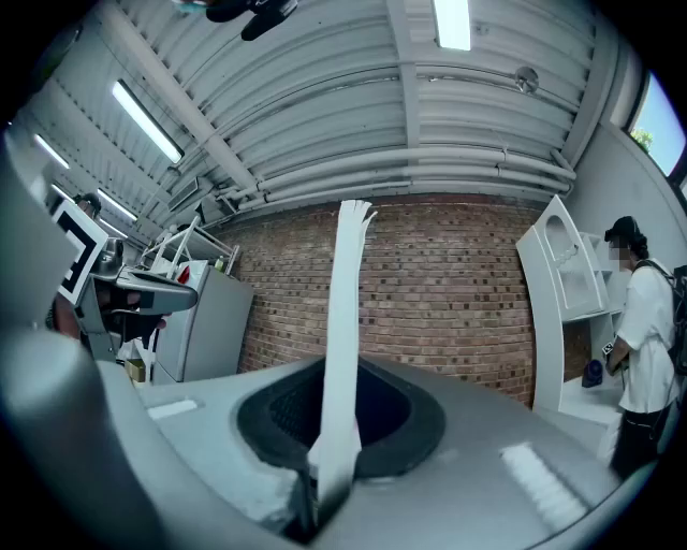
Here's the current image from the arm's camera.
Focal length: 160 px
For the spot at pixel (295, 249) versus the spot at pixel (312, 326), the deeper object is the spot at pixel (295, 249).
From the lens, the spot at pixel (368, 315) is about 3.6 feet away.
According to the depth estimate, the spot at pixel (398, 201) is 4.6 feet from the camera.
